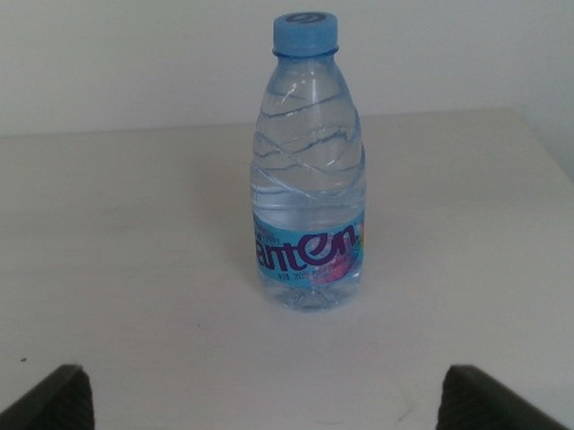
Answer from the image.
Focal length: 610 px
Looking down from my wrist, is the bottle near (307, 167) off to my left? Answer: no
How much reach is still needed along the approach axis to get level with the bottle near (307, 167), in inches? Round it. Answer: 8 inches
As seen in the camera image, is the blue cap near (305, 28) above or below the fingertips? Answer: above
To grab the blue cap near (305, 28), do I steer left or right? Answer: right
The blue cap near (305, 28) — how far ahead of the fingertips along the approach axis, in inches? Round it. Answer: 8 inches
